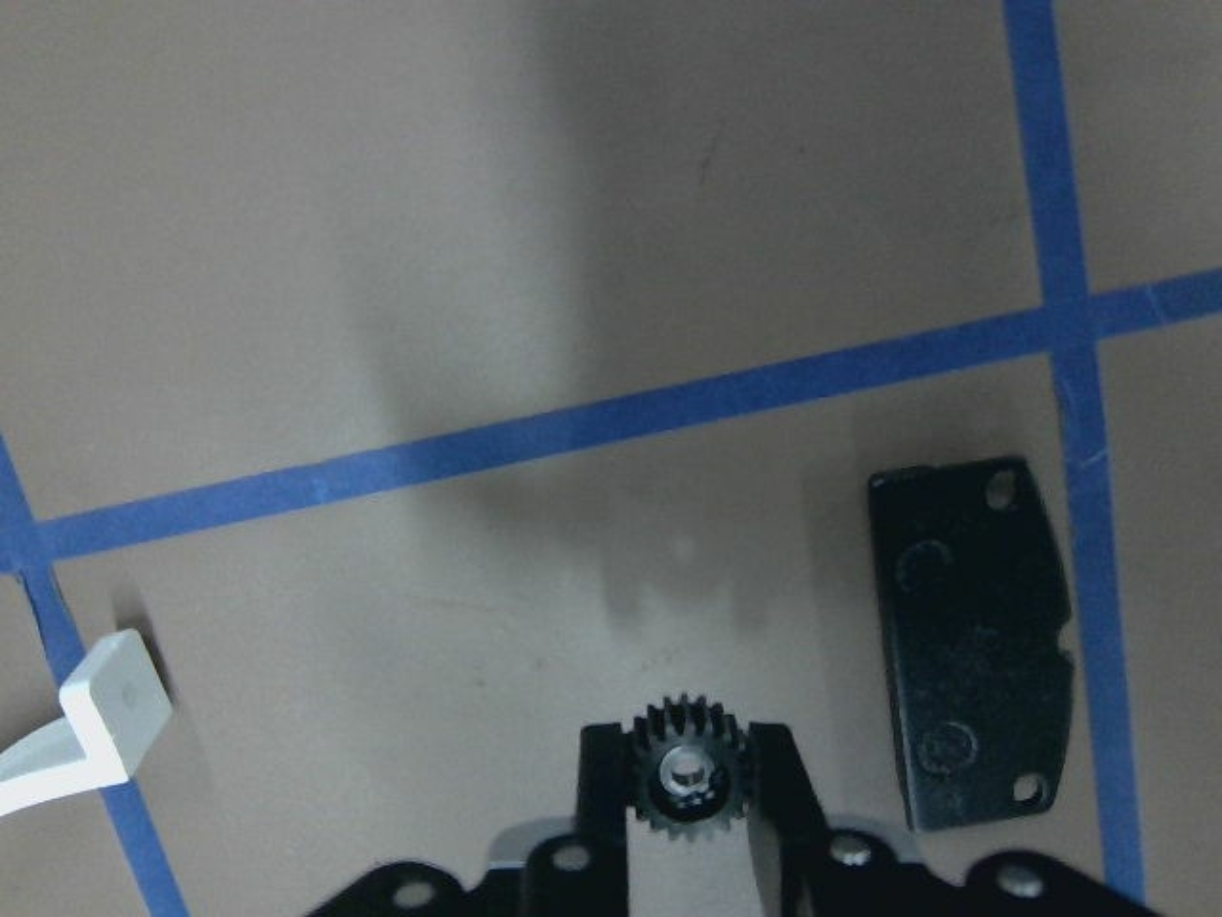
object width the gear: 1.8 centimetres.
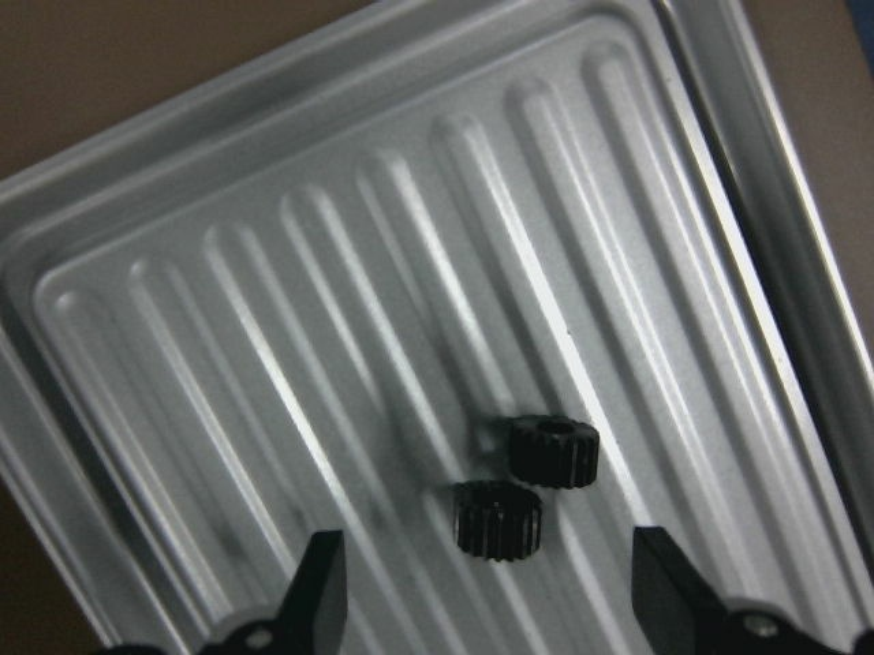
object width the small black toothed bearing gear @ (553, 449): 2.1 centimetres.
